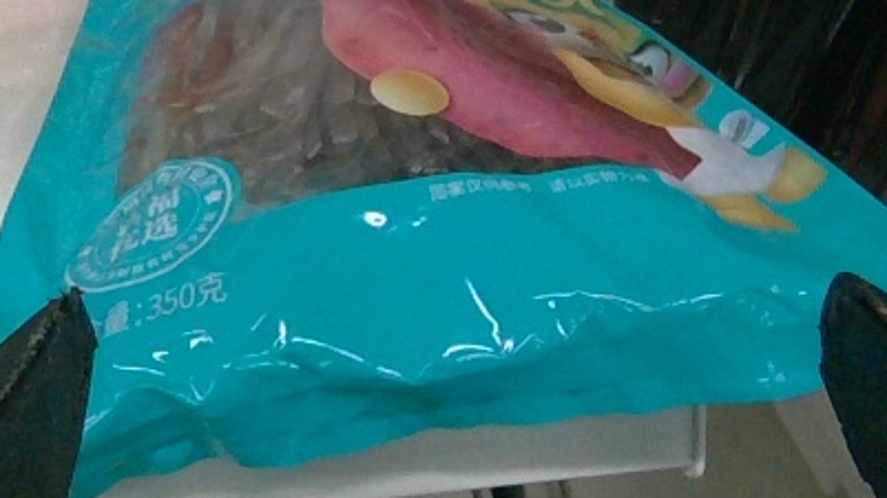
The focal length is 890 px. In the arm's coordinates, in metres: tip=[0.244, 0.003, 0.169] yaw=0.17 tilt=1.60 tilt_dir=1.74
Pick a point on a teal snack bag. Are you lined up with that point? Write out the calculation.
Teal snack bag: at (419, 182)
Where the gripper would land, going straight down: below the picture
Error right in the picture ≈ 0.002 m
Error up in the picture ≈ 0.091 m
Picture right, in the arm's axes = (cos(yaw), sin(yaw)) = (cos(0.17), sin(0.17)) = (0.986, 0.169)
Picture up, in the arm's axes = (-sin(yaw), cos(yaw)) = (-0.169, 0.986)
Move = error right × picture right + error up × picture up = 0.002 × (0.986, 0.169) + 0.091 × (-0.169, 0.986) = (-0.013, 0.090) m
Target = tip + move = (0.244, 0.003) + (-0.013, 0.090) = (0.231, 0.093) m
Distance to move = √((-0.013)² + 0.090²) = 0.091 m
Lined up (within 0.02 m)? 0.091 ≥ 0.02, so no
